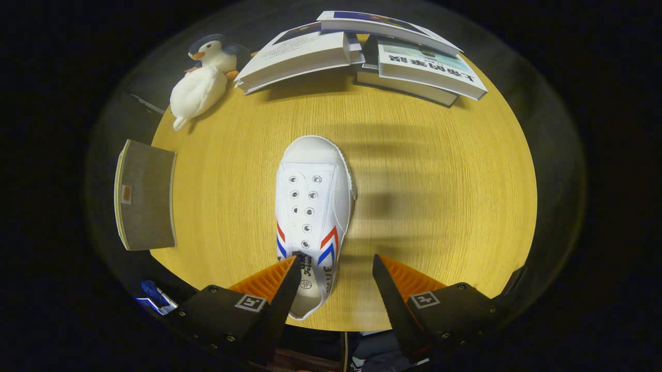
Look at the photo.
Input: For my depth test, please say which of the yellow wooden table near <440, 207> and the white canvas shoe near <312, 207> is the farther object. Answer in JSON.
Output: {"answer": "yellow wooden table"}
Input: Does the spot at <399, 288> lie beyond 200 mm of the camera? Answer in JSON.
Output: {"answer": false}
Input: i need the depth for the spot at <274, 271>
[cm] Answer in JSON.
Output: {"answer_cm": 11.4}
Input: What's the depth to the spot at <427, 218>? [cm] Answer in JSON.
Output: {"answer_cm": 19.5}
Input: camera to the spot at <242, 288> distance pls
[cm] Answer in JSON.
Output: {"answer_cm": 8.3}
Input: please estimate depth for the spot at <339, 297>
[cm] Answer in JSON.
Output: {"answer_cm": 20.3}
